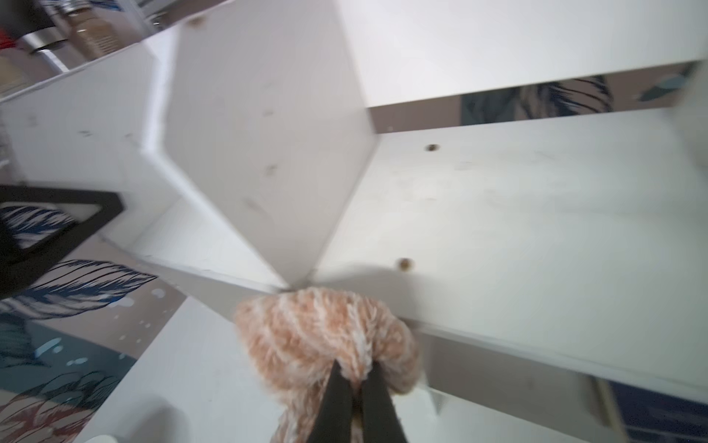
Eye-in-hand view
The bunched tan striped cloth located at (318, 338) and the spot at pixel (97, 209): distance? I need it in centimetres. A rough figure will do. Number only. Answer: 20
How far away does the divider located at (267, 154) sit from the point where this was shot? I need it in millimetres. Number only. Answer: 114
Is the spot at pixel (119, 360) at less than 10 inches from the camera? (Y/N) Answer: N
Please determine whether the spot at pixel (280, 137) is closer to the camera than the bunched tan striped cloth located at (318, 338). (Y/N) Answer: N
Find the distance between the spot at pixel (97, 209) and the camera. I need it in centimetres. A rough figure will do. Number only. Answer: 18
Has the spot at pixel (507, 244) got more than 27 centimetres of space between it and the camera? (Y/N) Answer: N
